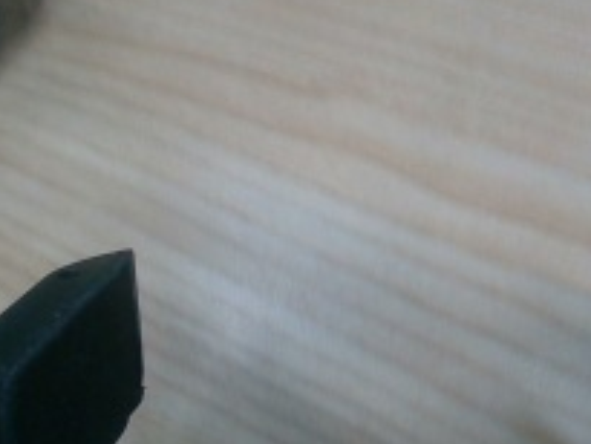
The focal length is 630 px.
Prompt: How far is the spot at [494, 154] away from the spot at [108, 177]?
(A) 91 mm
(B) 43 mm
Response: A

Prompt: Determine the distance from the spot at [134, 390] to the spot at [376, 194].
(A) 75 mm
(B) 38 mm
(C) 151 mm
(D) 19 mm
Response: A

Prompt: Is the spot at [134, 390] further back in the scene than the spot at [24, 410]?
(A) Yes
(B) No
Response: A

